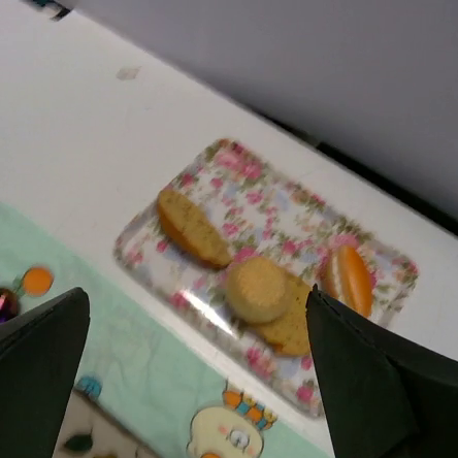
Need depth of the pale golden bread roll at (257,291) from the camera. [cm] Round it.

38

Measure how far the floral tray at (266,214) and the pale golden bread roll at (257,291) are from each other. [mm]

135

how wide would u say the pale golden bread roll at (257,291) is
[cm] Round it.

6

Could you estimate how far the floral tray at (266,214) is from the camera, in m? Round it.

0.49

